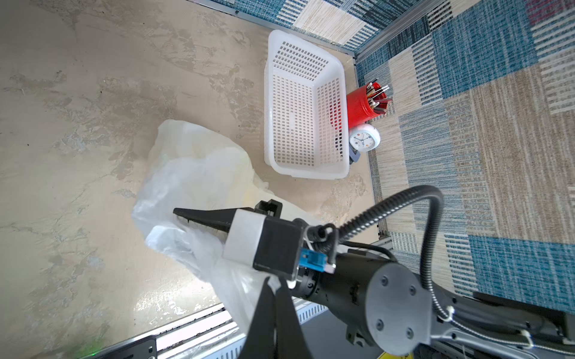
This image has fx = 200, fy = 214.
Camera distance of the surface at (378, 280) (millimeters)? 148mm
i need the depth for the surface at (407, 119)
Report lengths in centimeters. 73.7cm
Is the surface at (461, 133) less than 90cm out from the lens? Yes
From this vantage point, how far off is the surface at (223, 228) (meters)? 0.180m
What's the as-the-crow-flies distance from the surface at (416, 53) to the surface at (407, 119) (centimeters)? 20.9cm
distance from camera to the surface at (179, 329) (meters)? 0.418m
